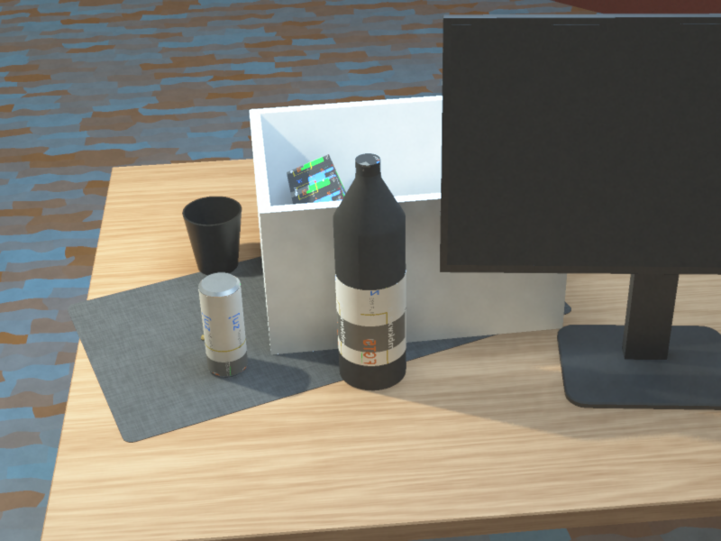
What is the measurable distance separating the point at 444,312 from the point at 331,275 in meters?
0.167

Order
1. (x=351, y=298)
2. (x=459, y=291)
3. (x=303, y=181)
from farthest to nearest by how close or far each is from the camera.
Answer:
(x=303, y=181) > (x=459, y=291) > (x=351, y=298)

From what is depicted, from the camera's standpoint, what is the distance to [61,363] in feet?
9.600

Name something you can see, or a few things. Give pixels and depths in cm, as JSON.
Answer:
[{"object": "cup", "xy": [214, 239], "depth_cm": 172.5}]

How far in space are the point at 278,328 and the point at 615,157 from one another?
19.43 inches

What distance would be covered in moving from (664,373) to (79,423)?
29.35 inches

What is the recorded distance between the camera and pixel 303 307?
1.571 m

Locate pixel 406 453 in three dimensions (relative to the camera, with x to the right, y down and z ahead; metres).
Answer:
(0.056, 0.219, 1.437)

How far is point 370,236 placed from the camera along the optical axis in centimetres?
141.0

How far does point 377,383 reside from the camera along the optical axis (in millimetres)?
1530

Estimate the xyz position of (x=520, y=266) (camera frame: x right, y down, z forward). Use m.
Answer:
(0.198, -0.005, 1.483)

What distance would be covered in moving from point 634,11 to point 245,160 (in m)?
3.011

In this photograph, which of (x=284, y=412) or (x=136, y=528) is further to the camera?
(x=284, y=412)

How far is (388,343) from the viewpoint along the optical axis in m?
1.501

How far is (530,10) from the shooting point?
483.0 cm

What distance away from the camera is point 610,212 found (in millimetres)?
1434

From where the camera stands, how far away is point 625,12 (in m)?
4.707
